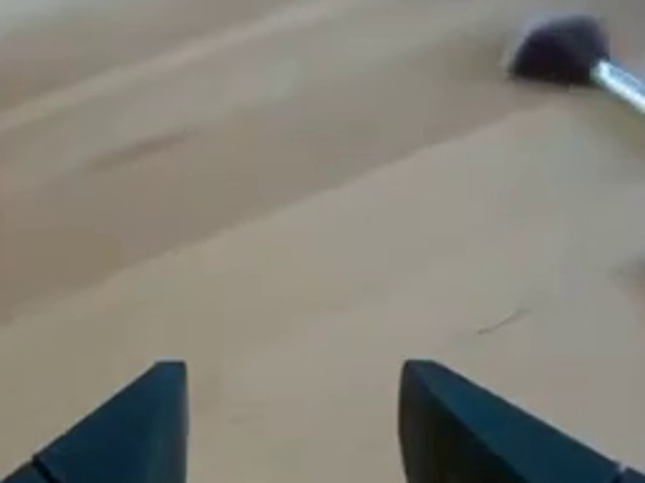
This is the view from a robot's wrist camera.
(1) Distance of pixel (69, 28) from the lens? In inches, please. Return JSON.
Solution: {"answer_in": 13.7}
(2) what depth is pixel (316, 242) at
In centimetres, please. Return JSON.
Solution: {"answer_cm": 29.8}
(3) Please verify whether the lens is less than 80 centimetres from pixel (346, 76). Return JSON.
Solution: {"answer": true}
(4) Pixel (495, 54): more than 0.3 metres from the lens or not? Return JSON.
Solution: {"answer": true}
